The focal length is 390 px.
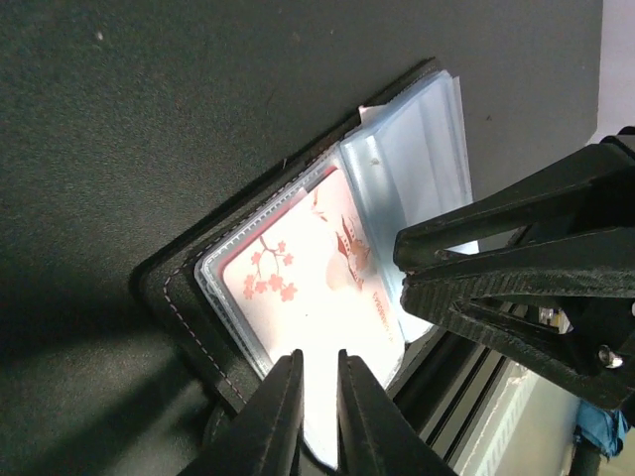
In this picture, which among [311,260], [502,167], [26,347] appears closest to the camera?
[26,347]

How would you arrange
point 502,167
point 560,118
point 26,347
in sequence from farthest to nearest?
point 560,118 > point 502,167 > point 26,347

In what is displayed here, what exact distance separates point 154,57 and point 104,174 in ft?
0.092

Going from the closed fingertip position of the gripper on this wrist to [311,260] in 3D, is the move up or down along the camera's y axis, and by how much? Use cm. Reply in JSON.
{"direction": "up", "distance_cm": 2.7}

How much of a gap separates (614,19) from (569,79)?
0.234m

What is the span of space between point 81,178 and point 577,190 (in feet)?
0.447

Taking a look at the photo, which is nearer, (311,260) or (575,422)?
(311,260)

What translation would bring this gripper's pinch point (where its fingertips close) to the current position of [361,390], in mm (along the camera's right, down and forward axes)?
(7, -6, -24)

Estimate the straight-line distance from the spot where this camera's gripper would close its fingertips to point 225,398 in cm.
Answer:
2.8

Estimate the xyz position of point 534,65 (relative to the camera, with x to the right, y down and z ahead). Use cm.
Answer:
(16.2, -13.2, 29.0)

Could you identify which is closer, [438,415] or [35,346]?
[35,346]

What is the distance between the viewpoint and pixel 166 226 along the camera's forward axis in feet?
0.296

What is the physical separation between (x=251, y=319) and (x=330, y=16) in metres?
0.097

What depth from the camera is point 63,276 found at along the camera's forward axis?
75 mm

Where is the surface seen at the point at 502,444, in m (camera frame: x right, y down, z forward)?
(0.147, 0.163, 0.308)

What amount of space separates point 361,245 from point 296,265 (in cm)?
3.1

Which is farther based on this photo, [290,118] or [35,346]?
[290,118]

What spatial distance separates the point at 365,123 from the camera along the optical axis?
0.450ft

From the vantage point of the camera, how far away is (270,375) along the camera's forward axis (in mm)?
79

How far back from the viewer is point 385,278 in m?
0.148

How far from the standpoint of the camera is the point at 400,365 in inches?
6.44

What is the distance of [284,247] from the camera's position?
109mm

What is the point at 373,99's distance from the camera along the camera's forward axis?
14.4 cm

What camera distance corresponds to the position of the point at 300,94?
0.117 m

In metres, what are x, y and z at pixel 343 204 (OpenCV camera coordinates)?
(0.008, -0.012, 0.126)

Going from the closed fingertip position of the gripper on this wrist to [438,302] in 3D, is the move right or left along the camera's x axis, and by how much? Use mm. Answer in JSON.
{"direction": "right", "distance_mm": 37}

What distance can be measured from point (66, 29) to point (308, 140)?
0.219 feet
